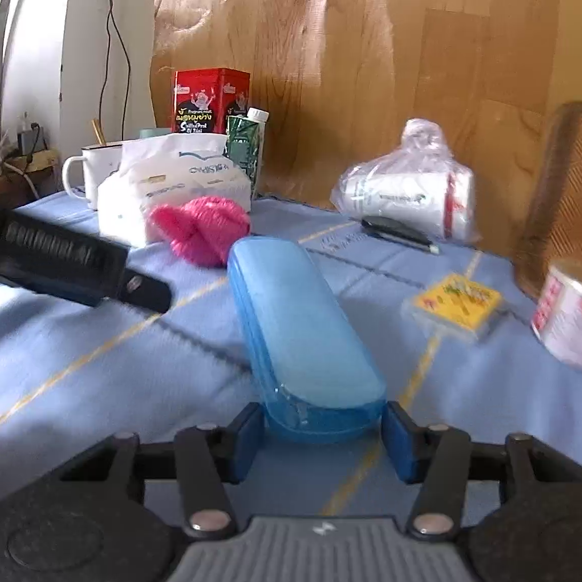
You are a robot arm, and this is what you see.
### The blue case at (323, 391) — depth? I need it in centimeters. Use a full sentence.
The z-distance from the camera to the blue case at (323, 391) is 12.6 cm.

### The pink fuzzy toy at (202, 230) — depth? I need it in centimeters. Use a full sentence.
The z-distance from the camera to the pink fuzzy toy at (202, 230) is 25.6 cm.

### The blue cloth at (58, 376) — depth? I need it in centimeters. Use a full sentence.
The z-distance from the camera to the blue cloth at (58, 376) is 16.5 cm.

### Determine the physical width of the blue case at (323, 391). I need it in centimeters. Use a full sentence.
Edge to edge, the blue case at (323, 391) spans 4.4 cm.

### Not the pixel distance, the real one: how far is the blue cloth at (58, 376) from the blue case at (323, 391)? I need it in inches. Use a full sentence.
Between the blue cloth at (58, 376) and the blue case at (323, 391), the distance is 5.9 in.

